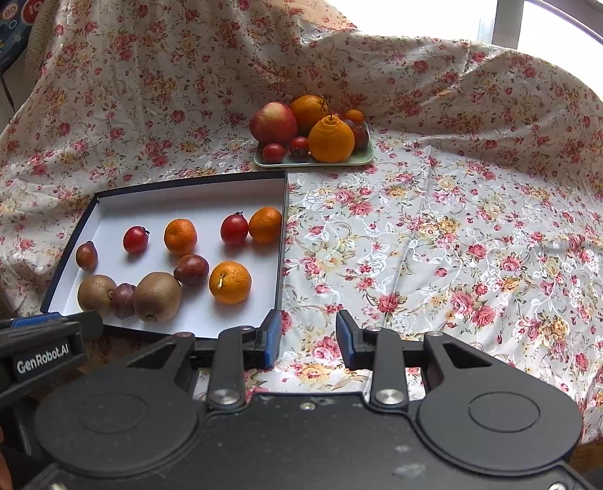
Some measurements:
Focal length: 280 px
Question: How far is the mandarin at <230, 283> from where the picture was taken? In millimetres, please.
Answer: around 250 mm

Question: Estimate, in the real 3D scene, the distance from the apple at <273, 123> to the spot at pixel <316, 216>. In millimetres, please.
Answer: around 164 mm

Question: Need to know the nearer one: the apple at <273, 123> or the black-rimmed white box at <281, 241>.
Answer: the black-rimmed white box

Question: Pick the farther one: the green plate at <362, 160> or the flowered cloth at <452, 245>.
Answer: the green plate

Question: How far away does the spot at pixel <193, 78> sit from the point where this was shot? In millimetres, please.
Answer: around 400 mm

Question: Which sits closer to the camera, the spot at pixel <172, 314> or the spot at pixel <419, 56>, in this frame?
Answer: the spot at pixel <172, 314>

